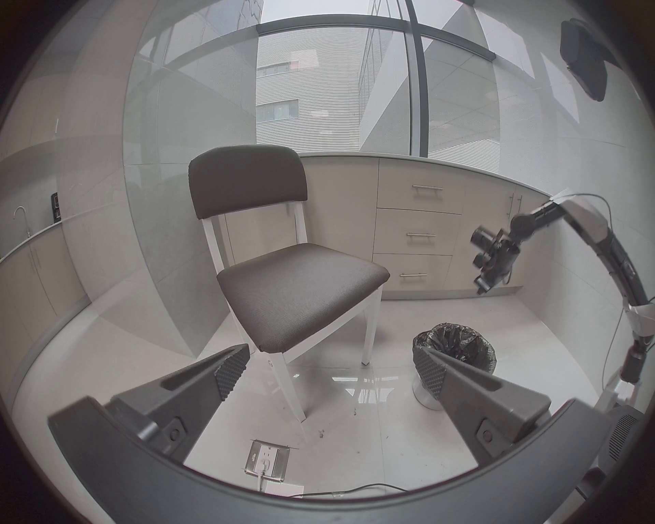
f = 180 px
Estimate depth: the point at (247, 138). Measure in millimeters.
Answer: approximately 996 millimeters
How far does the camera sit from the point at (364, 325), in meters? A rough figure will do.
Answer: approximately 0.86 meters
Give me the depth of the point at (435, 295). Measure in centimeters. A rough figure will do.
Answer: approximately 102 centimeters
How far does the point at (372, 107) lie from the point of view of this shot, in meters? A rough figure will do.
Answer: approximately 0.96 meters
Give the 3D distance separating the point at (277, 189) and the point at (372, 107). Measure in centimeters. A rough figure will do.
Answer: approximately 104 centimeters
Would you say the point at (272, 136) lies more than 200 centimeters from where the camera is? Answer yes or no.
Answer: no
